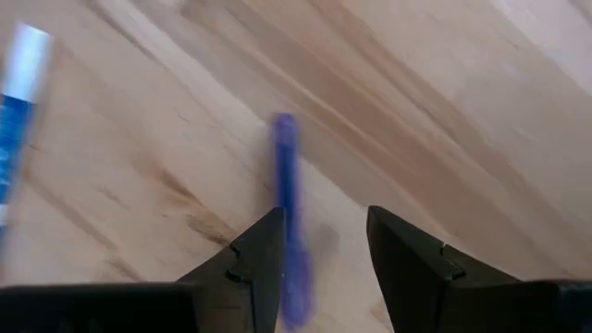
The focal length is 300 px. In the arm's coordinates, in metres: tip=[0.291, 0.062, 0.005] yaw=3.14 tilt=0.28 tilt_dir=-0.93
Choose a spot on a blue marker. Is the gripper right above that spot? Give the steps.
Blue marker: pixel (28, 55)
Going straight down, the gripper lands at: (335, 203)
Error right in the picture ≈ -0.142 m
Error up in the picture ≈ 0.065 m
Picture right, in the arm's axes = (cos(yaw), sin(yaw)) = (cos(3.14), sin(3.14)) = (-1.000, 0.002)
Picture up, in the arm's axes = (-sin(yaw), cos(yaw)) = (-0.002, -1.000)
Move = error right * picture right + error up * picture up = -0.142 * (-1.000, 0.002) + 0.065 * (-0.002, -1.000) = (0.142, -0.065) m
Goal = tip + move = (0.291, 0.062) + (0.142, -0.065) = (0.433, -0.003) m
Distance to move = sqrt(0.142^2 + (-0.065)^2) = 0.156 m
Lined up (within 0.02 m)? 0.156 >= 0.02, so no
